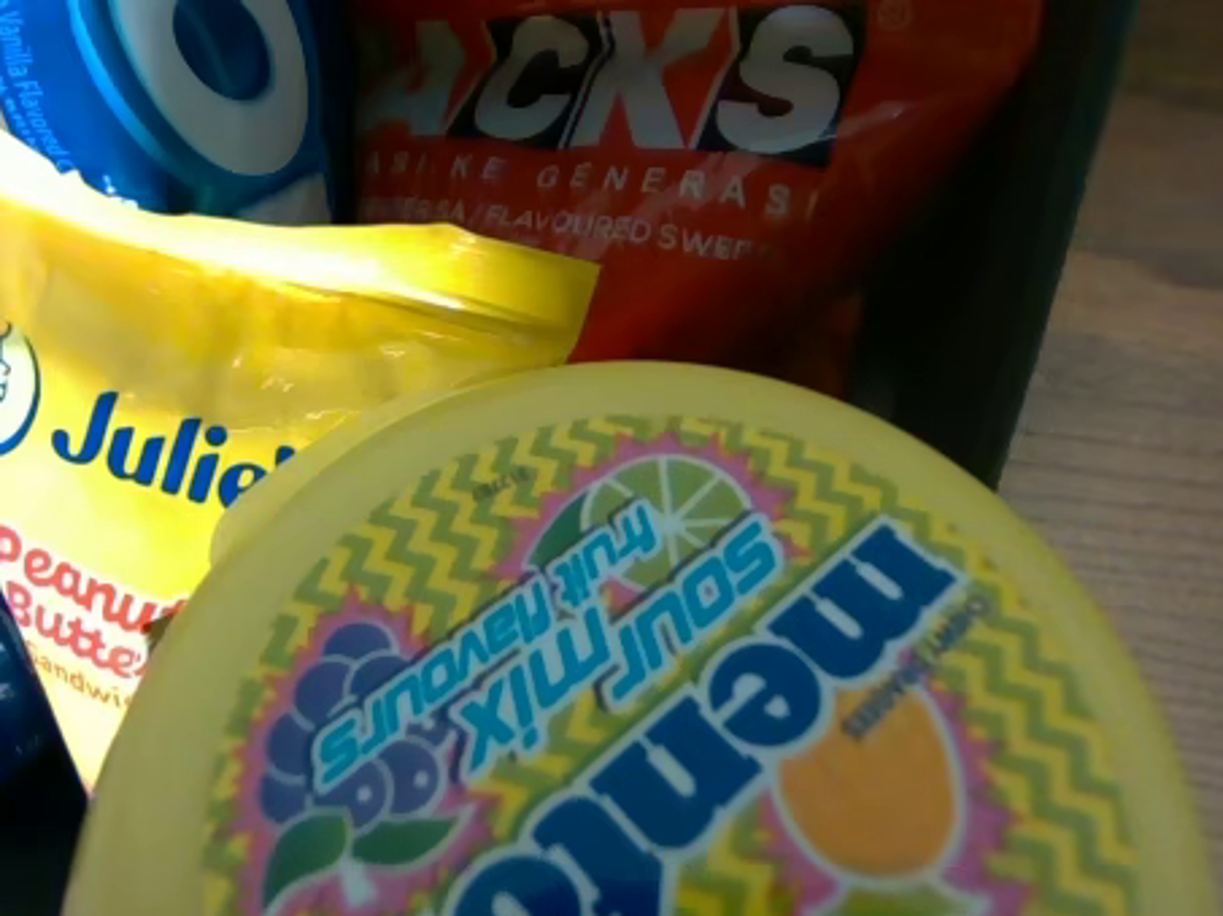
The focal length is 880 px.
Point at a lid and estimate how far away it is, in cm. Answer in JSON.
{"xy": [635, 684], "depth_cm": 6.7}
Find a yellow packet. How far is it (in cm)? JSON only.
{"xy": [163, 347], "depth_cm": 10.0}
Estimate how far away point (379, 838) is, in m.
0.06
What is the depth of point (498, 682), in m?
0.07
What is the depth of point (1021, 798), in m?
0.06
